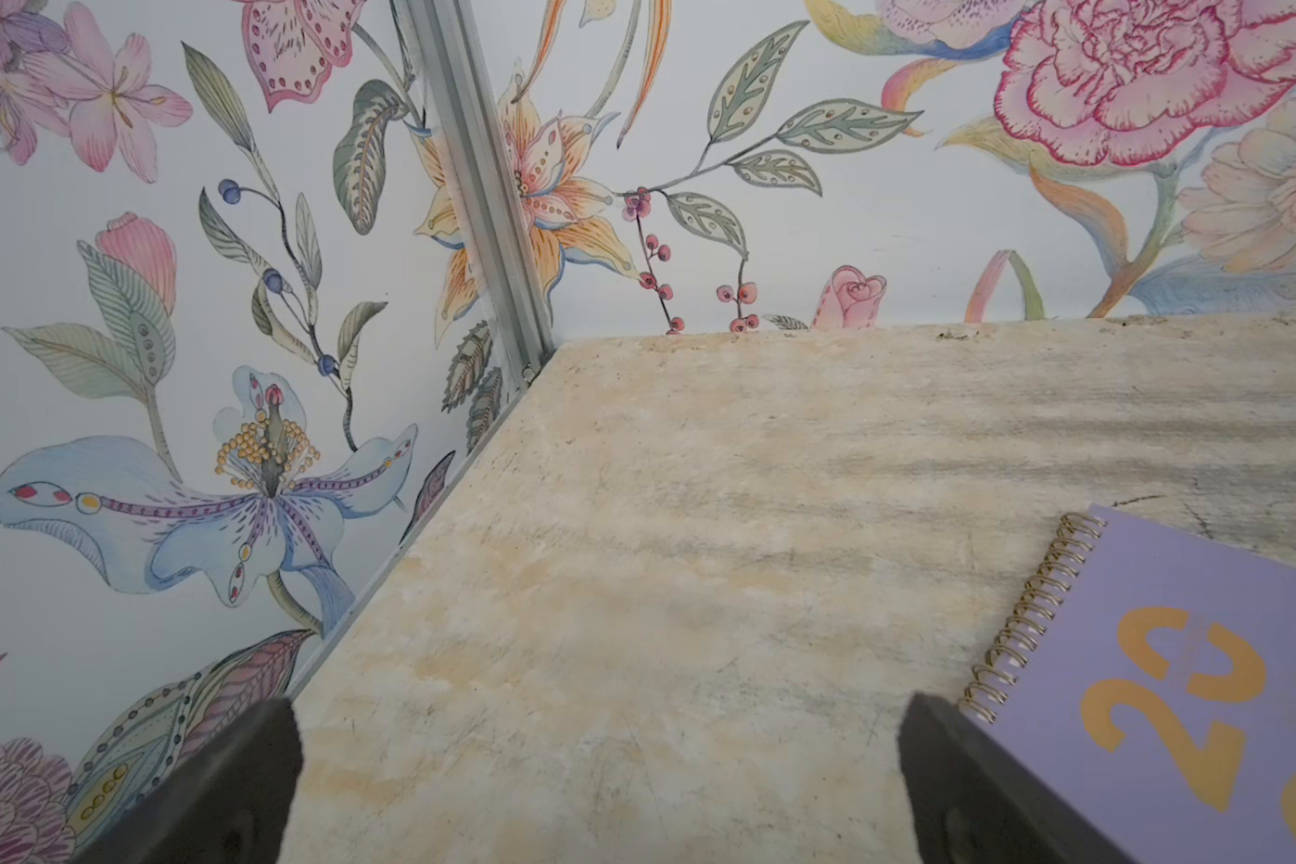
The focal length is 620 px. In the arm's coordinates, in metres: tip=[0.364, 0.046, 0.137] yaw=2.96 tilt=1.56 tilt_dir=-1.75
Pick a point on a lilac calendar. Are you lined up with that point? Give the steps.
Lilac calendar: pixel (1261, 709)
Going straight down, the gripper lands: below the image
Error right in the image ≈ 0.181 m
Error up in the image ≈ 0.063 m
Image right, in the arm's axes = (cos(yaw), sin(yaw)) = (cos(2.96), sin(2.96)) = (-0.984, 0.181)
Image up, in the arm's axes = (-sin(yaw), cos(yaw)) = (-0.181, -0.984)
Move = error right × image right + error up × image up = 0.181 × (-0.984, 0.181) + 0.063 × (-0.181, -0.984) = (-0.190, -0.029) m
New position = tip + move = (0.364, 0.046) + (-0.190, -0.029) = (0.174, 0.017) m
Distance to move = √((-0.190)² + (-0.029)²) = 0.192 m
Lined up (within 0.02 m)? 0.192 ≥ 0.02, so no
